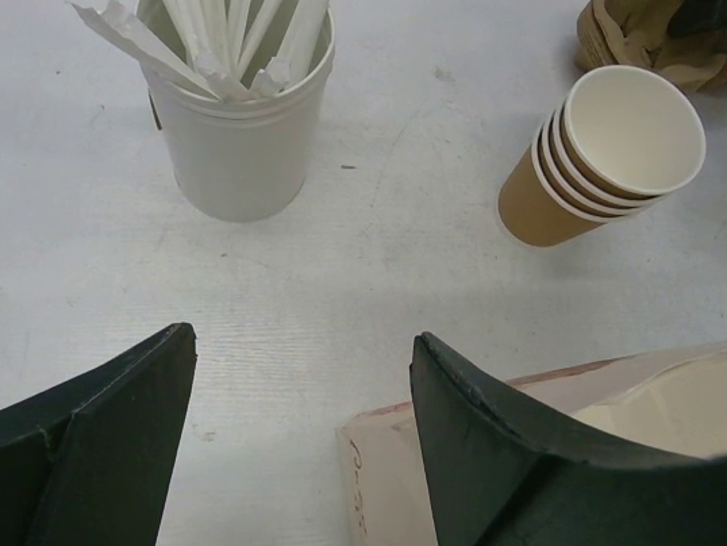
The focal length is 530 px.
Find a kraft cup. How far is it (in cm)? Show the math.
Pixel: (633, 131)
Opposite edges: (579, 80), (683, 184)
Apparent size = √((683 − 579)² + (184 − 80)²) = 147 px
Real size ≈ 8.6 cm
Distance = focal length × real size ÷ apparent size = 530 × 8.6 ÷ 147 = 31.0 cm
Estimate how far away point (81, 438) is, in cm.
8.1
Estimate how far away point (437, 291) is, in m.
0.409
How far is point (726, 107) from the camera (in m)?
0.493
